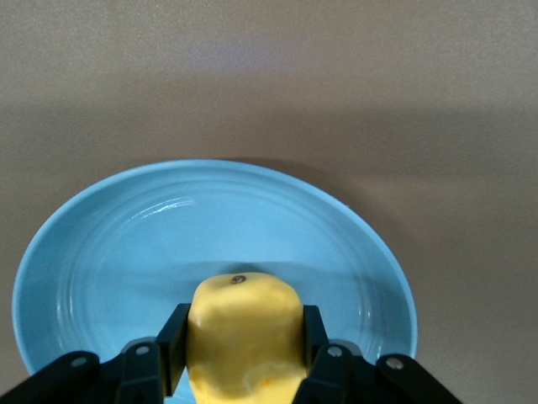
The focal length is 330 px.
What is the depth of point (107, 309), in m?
0.18
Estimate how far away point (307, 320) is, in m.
0.14
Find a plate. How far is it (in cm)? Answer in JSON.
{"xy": [126, 252], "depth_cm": 16.5}
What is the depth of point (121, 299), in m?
0.17
